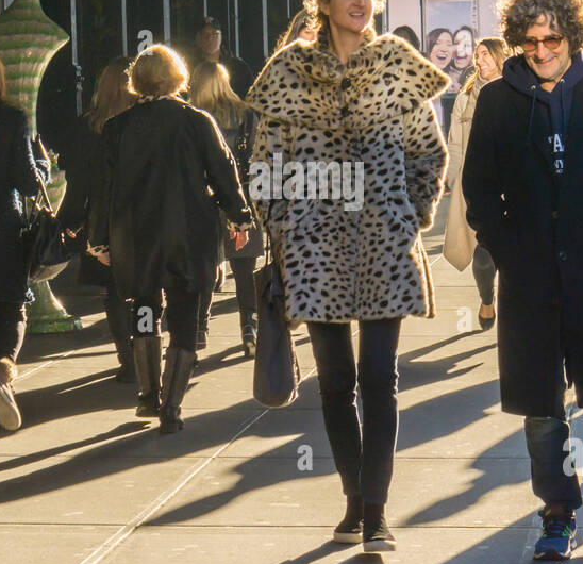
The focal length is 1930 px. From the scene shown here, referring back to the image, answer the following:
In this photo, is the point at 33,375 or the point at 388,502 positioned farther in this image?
the point at 33,375

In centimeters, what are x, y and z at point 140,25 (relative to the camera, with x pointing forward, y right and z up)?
(1724, -135, 230)

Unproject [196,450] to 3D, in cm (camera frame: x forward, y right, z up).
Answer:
(796, -39, -69)

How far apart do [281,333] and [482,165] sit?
35.0 inches

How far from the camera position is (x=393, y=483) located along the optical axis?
23.9 feet

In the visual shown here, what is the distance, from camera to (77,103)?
14.6 metres

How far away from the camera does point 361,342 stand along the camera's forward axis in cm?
626

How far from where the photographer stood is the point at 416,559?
6104mm

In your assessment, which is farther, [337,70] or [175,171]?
[175,171]

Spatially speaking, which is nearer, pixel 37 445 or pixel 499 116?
pixel 499 116

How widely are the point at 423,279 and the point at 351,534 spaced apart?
0.88 metres

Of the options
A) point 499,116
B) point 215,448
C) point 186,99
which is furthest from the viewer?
point 186,99

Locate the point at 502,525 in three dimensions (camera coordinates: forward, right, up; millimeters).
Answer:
(6546, 716, -823)

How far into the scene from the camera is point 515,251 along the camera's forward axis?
6.10m

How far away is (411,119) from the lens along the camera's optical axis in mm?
6193

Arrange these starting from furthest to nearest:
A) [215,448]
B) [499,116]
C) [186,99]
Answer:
[186,99] → [215,448] → [499,116]

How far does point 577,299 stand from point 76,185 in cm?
345

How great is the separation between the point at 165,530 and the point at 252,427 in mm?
1970

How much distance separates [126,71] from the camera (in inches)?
380

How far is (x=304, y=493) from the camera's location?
7148mm

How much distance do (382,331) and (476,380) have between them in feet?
12.0

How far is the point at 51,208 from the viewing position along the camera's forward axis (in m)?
10.1

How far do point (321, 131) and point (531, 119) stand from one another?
2.22 ft
